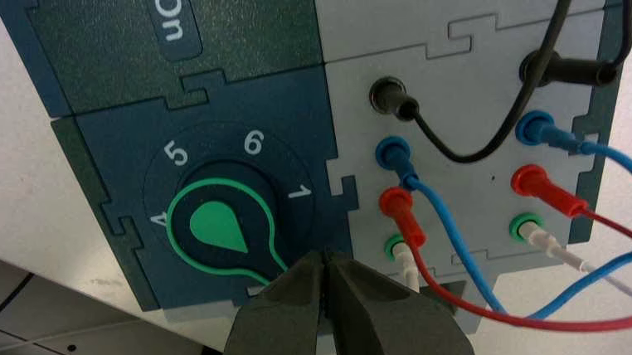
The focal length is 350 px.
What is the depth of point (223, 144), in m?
0.141
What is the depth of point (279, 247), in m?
0.154
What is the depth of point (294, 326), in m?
0.076
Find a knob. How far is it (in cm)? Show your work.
Location: (216, 226)
Opposite edges: (222, 161), (227, 275)
Size in the image = √((227 - 222)² + (275 - 161)²) = 114 px
Actual size ≈ 4.6 cm
Depth = focal length · actual size / size in the image = 350 · 4.6 / 114 = 14.1 cm
